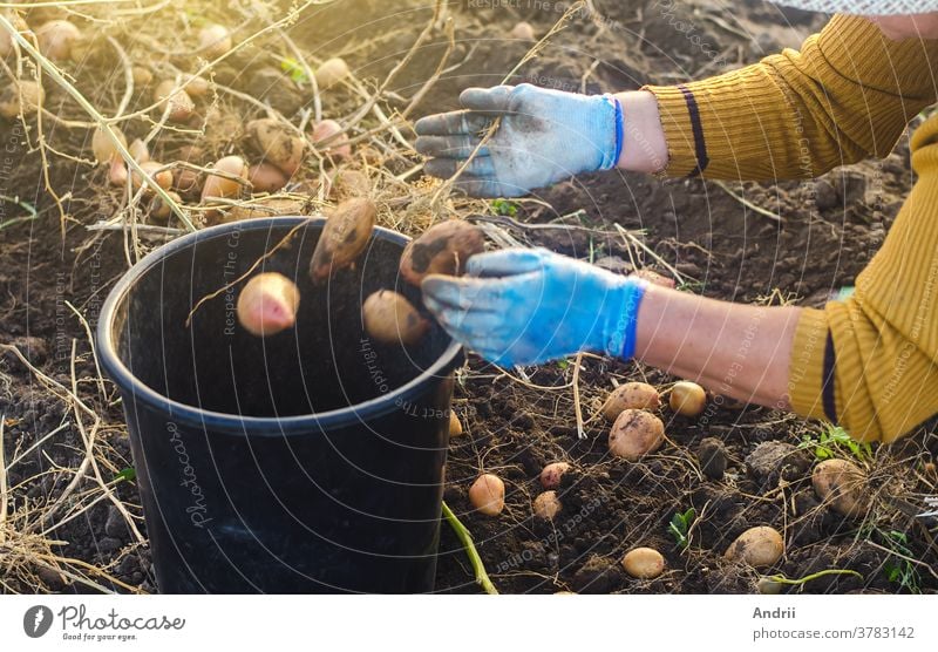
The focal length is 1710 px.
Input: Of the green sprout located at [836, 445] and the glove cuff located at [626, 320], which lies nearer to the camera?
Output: the glove cuff
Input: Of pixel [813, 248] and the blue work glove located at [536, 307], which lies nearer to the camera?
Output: the blue work glove located at [536, 307]
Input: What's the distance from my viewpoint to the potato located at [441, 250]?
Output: ~1.45 meters
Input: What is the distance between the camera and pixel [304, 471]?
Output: ~1.34 meters
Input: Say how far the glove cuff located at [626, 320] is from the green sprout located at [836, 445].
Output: ~0.38 meters
